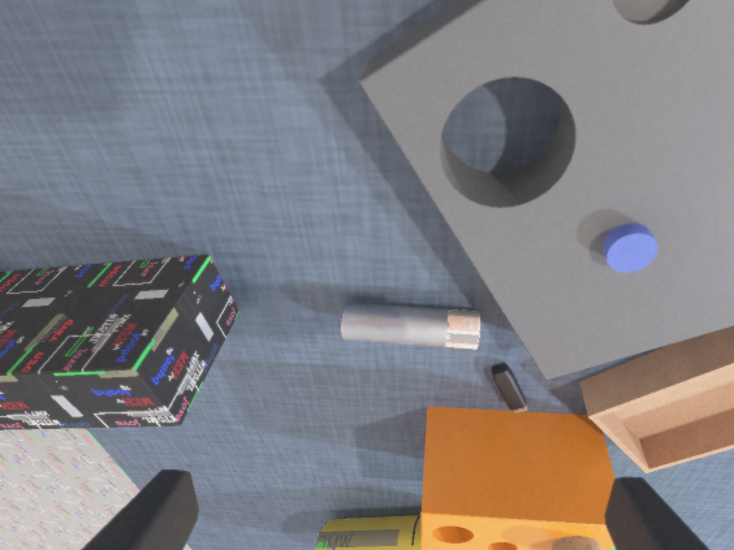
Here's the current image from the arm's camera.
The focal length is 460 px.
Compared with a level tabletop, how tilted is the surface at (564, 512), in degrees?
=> About 90 degrees
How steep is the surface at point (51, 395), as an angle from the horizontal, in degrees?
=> About 0 degrees
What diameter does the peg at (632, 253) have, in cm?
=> About 1.6 centimetres
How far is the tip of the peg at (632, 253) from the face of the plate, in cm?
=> About 0.6 centimetres
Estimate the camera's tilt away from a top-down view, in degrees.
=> About 39 degrees
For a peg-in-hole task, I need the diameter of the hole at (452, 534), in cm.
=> About 2.3 centimetres
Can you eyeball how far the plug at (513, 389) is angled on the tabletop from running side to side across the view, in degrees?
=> About 61 degrees
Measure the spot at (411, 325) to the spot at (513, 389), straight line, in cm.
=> About 7.6 centimetres
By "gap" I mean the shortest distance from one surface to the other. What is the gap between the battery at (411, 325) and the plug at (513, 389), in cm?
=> About 2.8 centimetres
